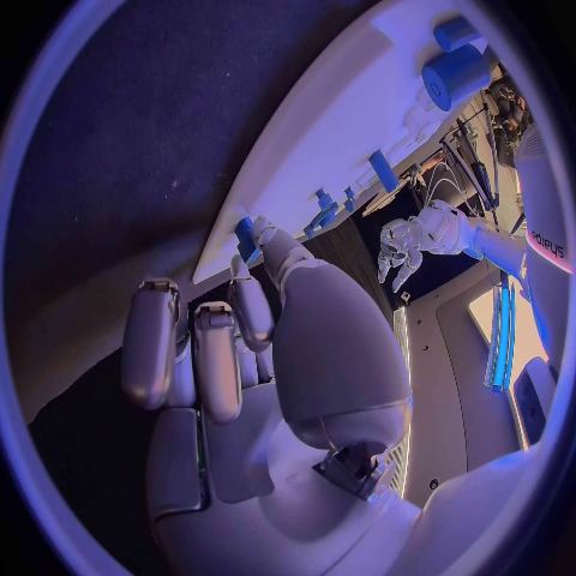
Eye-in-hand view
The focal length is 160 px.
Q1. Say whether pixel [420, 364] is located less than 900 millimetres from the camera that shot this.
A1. Nope.

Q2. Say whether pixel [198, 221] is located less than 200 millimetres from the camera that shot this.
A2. Yep.

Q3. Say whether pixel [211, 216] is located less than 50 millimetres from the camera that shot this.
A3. Nope.

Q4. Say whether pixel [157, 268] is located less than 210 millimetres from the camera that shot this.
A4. Yep.

